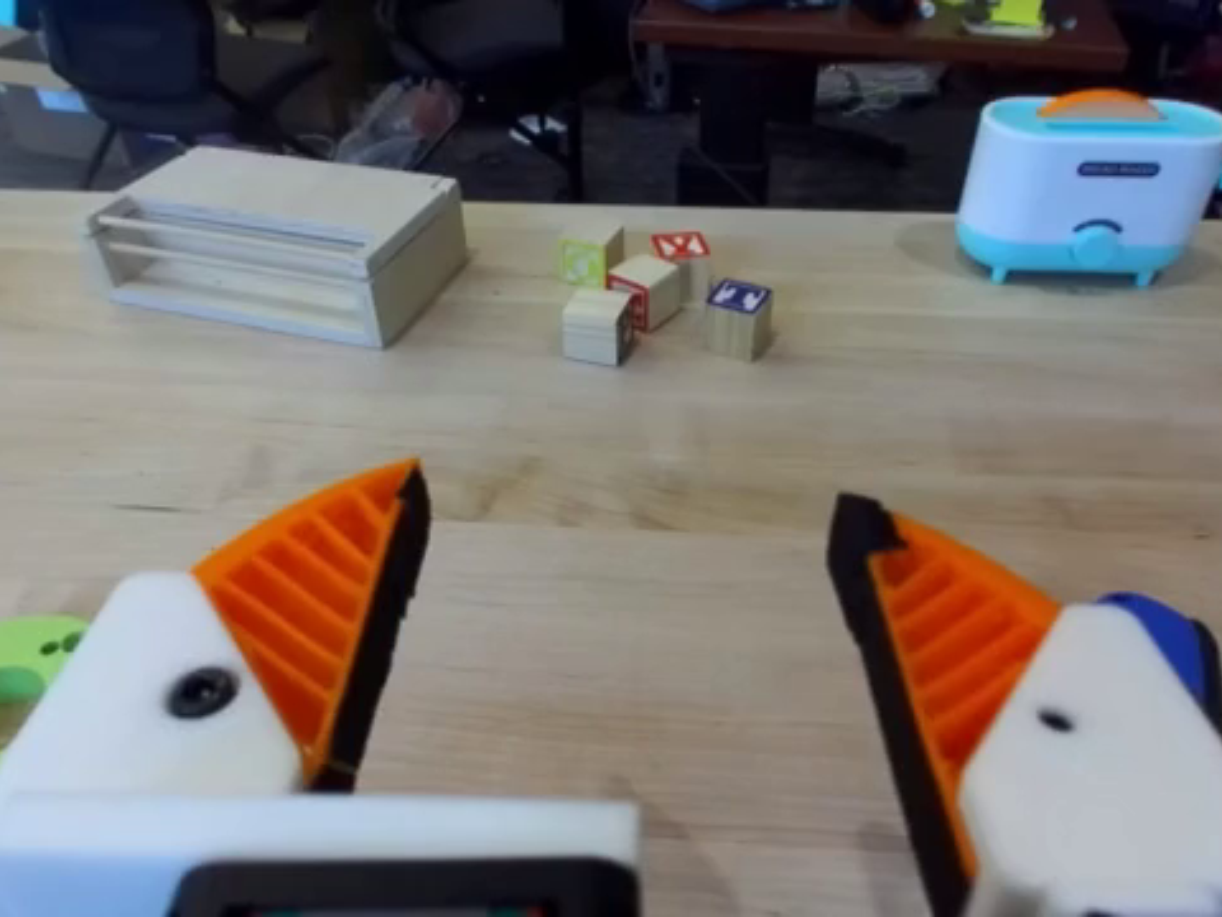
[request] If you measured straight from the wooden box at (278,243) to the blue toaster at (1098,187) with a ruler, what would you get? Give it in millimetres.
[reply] About 456 millimetres.
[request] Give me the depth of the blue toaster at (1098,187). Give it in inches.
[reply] 20.1 inches from the camera.
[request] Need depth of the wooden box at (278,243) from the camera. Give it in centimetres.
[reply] Looks like 52.6 centimetres.
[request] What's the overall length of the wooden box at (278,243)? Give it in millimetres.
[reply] I'd guess 207 millimetres.
